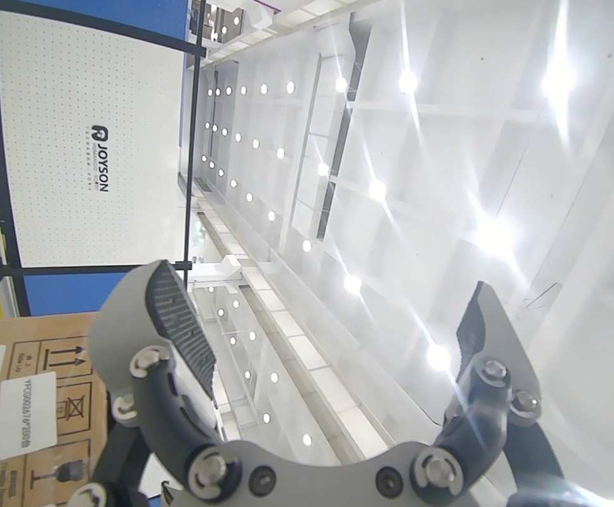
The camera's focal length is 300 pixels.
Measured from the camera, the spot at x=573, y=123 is 109.9 in away.
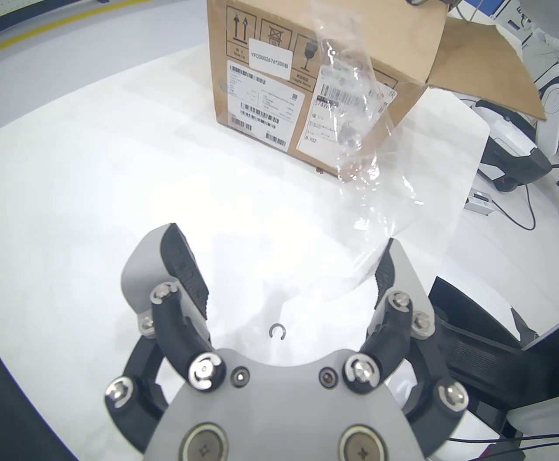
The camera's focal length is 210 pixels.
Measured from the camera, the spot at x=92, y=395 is 6.8 in away.
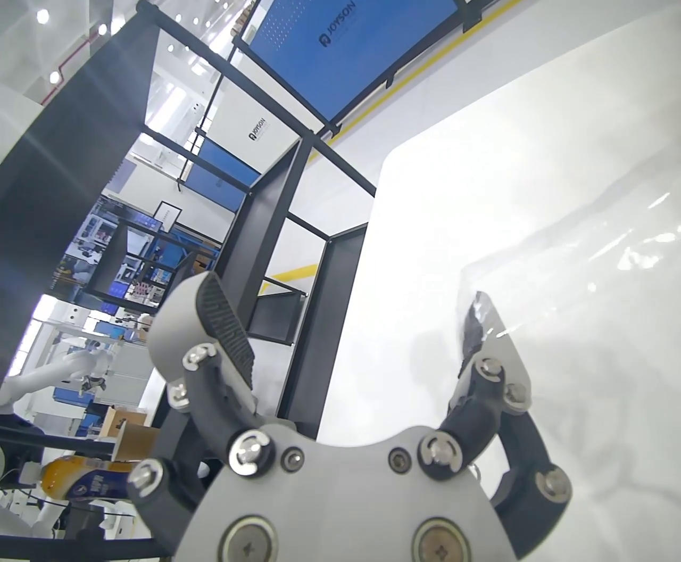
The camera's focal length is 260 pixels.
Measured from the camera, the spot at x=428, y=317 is 11.2 in away.
